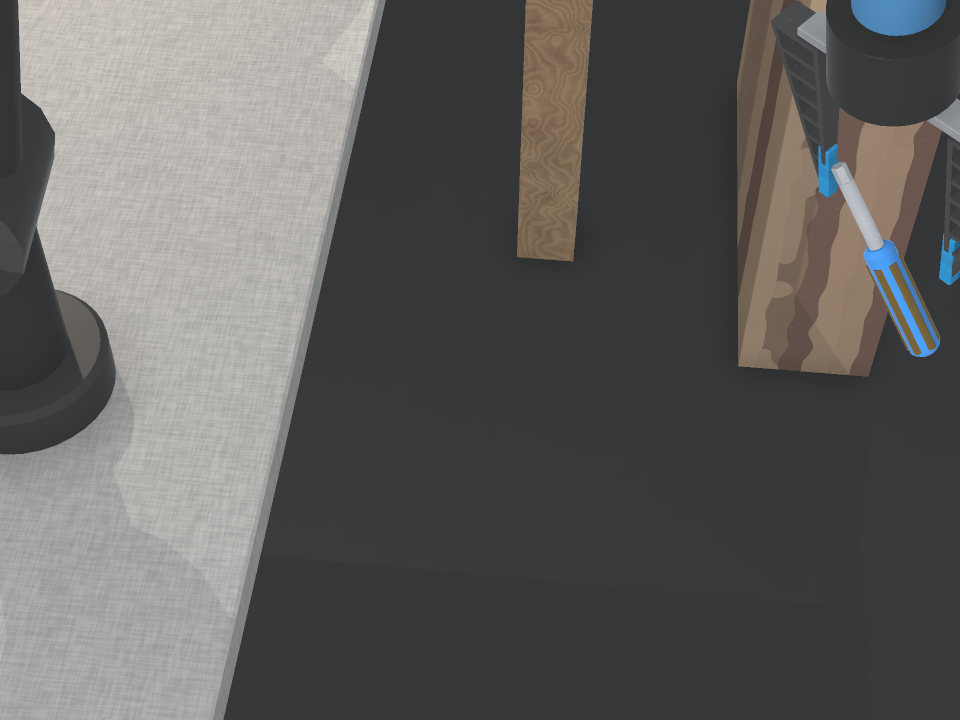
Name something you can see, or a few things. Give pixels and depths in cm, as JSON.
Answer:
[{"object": "screwdriver", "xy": [890, 275], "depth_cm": 88.5}]

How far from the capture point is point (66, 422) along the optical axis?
0.932 metres

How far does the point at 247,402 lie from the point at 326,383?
1.103m

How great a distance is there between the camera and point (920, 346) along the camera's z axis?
2.978ft

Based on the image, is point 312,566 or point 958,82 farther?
point 312,566

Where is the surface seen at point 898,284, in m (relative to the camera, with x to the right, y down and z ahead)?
(0.232, -0.042, 0.887)

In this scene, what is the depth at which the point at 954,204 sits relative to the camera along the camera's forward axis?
78.0 centimetres

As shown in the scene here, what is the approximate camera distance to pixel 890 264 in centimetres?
88.1

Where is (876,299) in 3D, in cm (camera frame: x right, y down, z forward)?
(48.7, -7.4, 196.6)

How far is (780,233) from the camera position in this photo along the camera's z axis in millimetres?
1897

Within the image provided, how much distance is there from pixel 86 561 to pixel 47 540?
28 mm

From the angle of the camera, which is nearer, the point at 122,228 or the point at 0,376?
the point at 0,376

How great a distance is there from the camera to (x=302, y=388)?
2062 mm

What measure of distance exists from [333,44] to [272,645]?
2.796 feet

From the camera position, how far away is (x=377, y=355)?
209.9 cm

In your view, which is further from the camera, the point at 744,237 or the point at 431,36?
the point at 431,36

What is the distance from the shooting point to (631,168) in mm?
2334

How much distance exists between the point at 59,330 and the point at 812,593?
1168 millimetres
